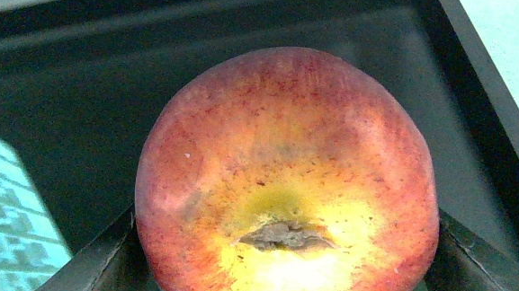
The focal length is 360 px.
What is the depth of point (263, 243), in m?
0.07
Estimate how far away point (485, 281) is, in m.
0.07
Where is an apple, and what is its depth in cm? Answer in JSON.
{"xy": [287, 209], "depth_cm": 6.8}
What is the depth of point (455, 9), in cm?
49.5
